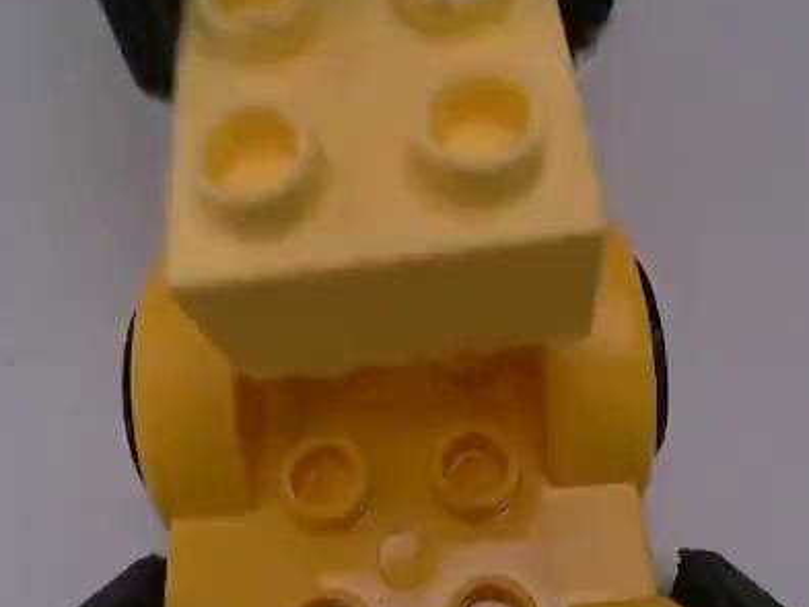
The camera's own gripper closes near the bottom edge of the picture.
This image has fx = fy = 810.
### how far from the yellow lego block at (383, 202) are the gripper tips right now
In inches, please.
2.2 in.

